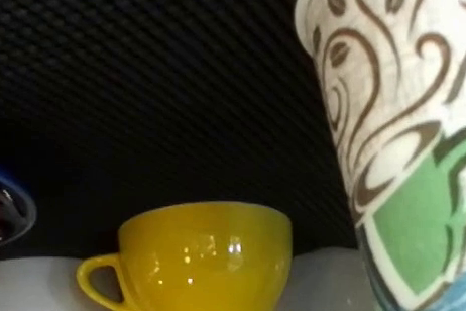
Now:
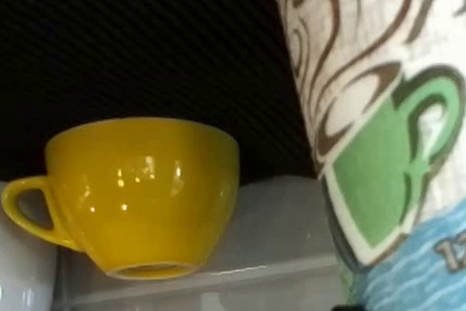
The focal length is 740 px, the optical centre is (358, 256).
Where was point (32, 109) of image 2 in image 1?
[112, 197]
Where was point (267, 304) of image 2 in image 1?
out of view
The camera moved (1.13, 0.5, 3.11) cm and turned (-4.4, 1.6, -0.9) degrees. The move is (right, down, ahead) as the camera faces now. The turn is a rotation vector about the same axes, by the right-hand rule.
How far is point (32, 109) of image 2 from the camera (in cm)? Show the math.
Match in image 1: (112, 197)
Lens distortion: small
With the camera's turn undone = (112, 197) rotated by (4.4, -1.6, 0.9) degrees = (88, 134)
Disparity in x = 88 − 32 = 56 px
Pixels from centre = 88 − 358 = -270 px
Depth = (focal length × move right − pixels from centre × move ahead) ÷ disparity = (740 × 1.13 − (-270) × 3.11) ÷ 56 = (836.2 − (-839.7)) ÷ 56 = 1675.9 ÷ 56 = 29.9 cm
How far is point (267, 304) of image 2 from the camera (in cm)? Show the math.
Match in image 1: out of view, so can't triangulate
Estimated depth ≈ 42.5 cm
